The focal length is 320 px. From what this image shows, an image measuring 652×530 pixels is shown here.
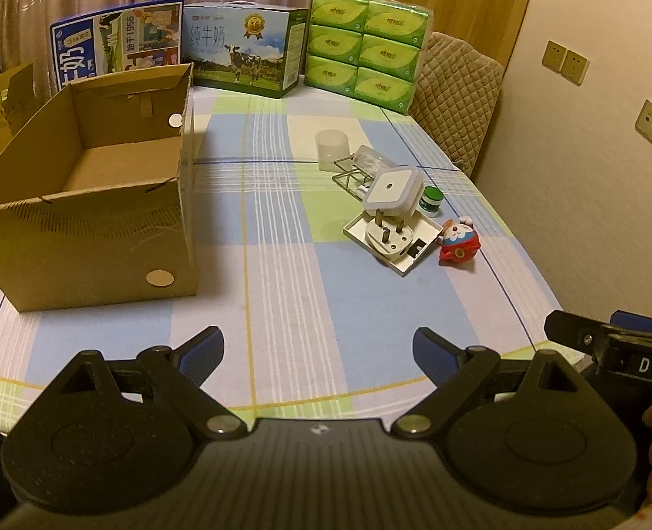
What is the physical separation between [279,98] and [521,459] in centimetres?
72.0

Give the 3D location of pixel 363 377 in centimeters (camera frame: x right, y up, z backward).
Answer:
(3.2, -9.6, -26.5)

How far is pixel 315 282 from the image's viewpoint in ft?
1.071

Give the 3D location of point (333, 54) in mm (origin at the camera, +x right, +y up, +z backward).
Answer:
(19, 480, -634)

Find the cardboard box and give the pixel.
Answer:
(88, 184)

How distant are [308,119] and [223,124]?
0.165 meters

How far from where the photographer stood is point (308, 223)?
0.385m

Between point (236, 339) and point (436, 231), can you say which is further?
point (436, 231)

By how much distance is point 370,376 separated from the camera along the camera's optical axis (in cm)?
26.6

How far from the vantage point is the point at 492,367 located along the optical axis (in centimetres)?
8.0

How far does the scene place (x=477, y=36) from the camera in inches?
29.21

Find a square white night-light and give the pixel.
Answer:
(391, 189)

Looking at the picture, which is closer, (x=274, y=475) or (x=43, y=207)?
(x=274, y=475)

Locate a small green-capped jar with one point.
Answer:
(432,199)

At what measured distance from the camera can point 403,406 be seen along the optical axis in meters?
0.251

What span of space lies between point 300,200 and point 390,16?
48.0 centimetres

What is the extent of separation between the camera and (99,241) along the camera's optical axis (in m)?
0.203

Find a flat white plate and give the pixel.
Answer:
(418,248)

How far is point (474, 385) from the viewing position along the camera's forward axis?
0.073 meters

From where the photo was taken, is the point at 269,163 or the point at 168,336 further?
the point at 269,163

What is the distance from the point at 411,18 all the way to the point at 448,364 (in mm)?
692

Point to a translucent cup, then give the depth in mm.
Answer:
[331,147], 469 mm

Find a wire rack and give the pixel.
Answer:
[348, 173]
